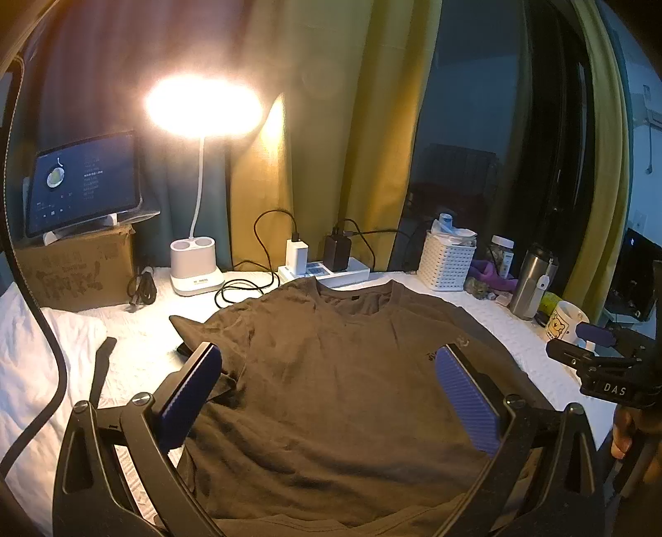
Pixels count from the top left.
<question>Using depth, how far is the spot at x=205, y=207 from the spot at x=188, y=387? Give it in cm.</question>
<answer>41.6</answer>
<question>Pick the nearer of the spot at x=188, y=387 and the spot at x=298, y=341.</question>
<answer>spot at x=188, y=387</answer>
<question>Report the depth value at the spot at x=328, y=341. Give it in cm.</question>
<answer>34.8</answer>
